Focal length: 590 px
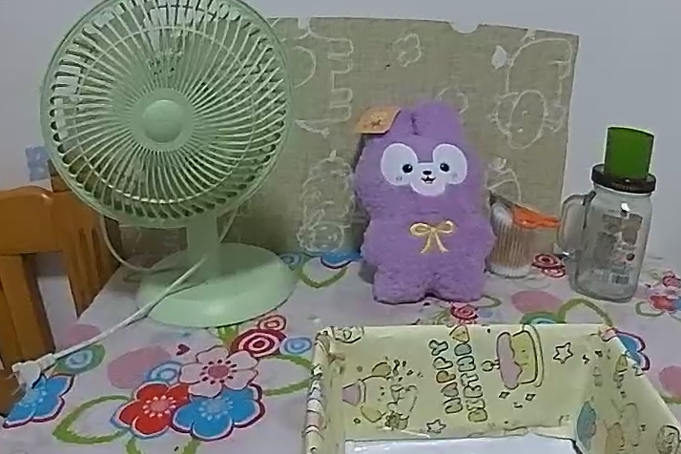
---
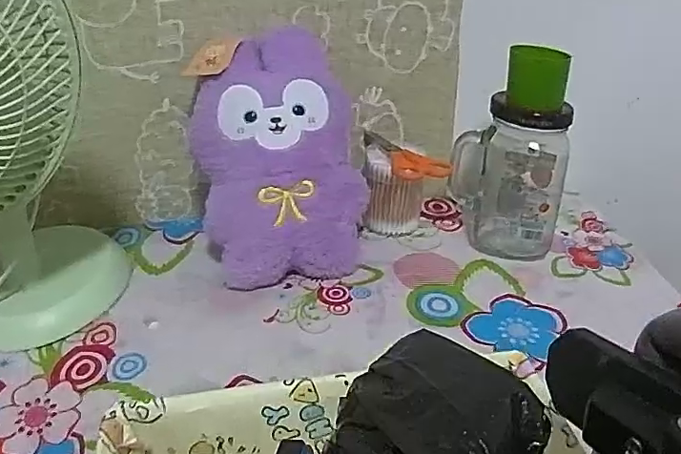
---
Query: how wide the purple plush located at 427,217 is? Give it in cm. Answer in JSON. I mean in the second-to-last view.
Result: {"value_cm": 13.4}
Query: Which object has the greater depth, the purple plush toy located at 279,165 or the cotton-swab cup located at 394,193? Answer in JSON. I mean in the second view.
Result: {"value": "cotton-swab cup"}
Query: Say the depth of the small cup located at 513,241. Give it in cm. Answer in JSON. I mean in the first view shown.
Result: {"value_cm": 65.2}
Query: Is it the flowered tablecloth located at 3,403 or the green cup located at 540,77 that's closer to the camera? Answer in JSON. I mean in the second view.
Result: {"value": "flowered tablecloth"}
